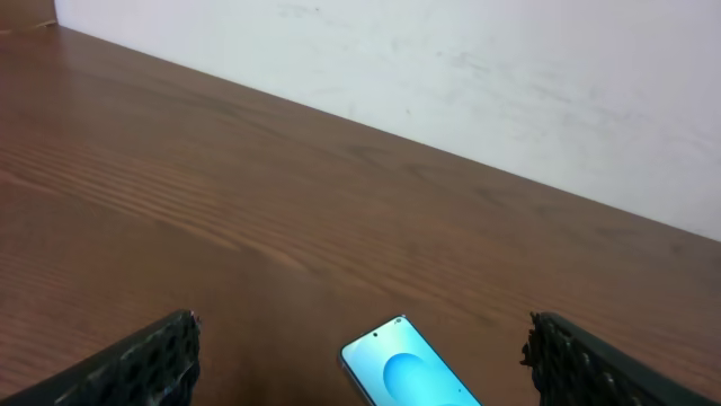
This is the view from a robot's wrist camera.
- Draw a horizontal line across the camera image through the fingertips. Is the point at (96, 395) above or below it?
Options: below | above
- below
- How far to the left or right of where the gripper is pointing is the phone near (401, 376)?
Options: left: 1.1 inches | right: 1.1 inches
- right: 1.1 inches
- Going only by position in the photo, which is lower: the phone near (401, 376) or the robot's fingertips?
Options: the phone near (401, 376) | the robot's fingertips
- the phone near (401, 376)
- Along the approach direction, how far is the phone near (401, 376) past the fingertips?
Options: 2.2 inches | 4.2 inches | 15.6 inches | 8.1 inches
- 4.2 inches
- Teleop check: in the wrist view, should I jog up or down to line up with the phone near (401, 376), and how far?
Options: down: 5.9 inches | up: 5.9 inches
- down: 5.9 inches
